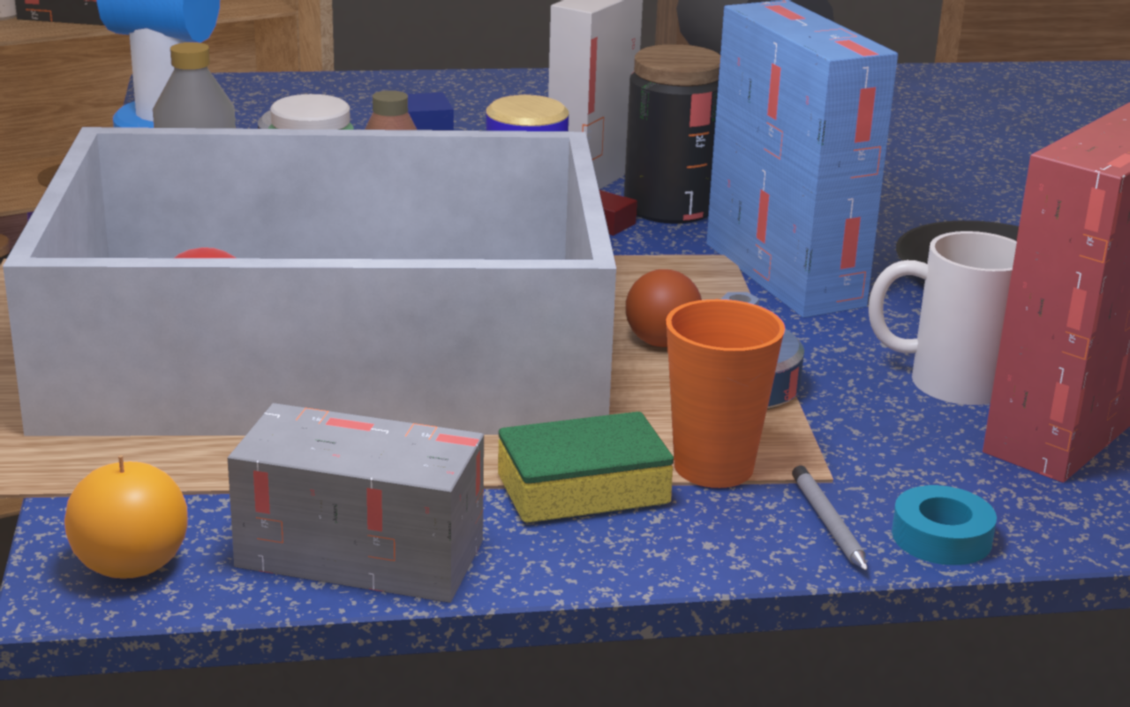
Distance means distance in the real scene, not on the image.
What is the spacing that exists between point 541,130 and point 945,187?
17.47 inches

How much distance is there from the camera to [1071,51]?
3.278m

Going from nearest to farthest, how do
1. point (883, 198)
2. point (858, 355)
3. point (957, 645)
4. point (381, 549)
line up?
point (381, 549), point (858, 355), point (883, 198), point (957, 645)

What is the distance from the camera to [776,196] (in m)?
1.317

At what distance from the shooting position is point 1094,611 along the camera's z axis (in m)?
2.381

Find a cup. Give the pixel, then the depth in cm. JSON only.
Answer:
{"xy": [720, 387], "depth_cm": 103.4}

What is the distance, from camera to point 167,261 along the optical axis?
3.498 ft

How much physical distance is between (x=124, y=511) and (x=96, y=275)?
0.189 m

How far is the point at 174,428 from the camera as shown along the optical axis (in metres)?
1.109

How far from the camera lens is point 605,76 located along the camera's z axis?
1.494 metres

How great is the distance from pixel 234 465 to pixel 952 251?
0.544 meters

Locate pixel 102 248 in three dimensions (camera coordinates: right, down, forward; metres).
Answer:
(-0.351, -0.079, 1.293)

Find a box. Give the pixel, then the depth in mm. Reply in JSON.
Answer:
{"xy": [800, 154], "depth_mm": 1276}

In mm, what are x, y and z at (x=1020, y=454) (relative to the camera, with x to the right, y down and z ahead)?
(297, 66, 1112)

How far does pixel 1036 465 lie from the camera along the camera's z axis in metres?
1.107

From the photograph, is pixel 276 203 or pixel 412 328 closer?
pixel 412 328

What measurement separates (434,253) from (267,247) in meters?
0.130

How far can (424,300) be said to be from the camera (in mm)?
1080

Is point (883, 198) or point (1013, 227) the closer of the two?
point (1013, 227)
